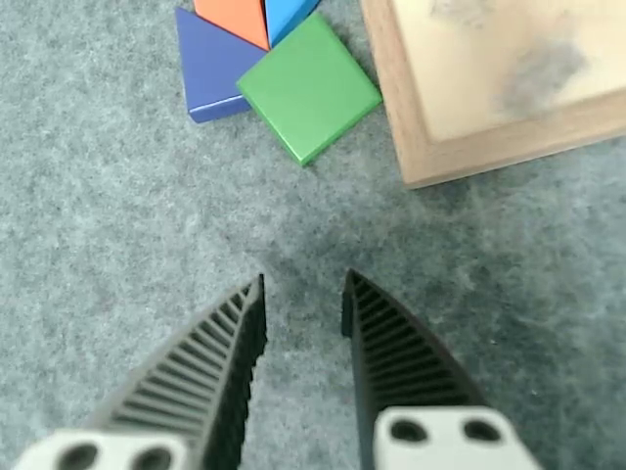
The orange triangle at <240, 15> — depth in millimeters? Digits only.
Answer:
161
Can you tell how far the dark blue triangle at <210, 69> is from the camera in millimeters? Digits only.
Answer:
160
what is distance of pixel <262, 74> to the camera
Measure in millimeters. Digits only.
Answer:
143
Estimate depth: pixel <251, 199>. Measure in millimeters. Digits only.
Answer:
154
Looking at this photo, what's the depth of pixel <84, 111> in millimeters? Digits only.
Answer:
178
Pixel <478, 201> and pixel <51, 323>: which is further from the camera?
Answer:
pixel <51, 323>
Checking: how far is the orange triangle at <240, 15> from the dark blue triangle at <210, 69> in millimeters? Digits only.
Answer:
23
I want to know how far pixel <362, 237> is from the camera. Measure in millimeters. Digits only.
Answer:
143
